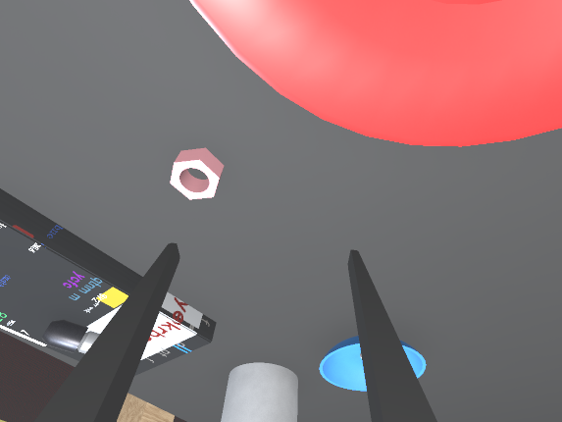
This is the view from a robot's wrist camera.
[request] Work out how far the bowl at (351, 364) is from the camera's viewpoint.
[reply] around 12.9 in
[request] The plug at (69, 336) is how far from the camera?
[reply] around 10.3 in
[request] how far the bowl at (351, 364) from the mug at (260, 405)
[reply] around 3.9 in
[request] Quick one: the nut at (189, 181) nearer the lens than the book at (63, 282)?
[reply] yes
